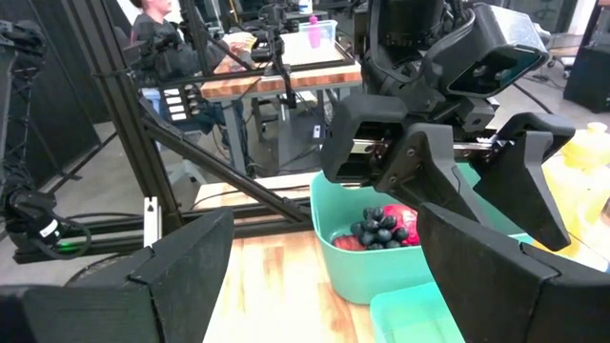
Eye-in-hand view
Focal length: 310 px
> Going to the pull-tab lid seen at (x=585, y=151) and then back again, does the gripper move rightward first, in the camera's view?
A) no
B) yes
B)
> For the shortest reach from an image edge to the pull-tab lid, should the arm enter from the left or right edge?
A) right
B) left
A)
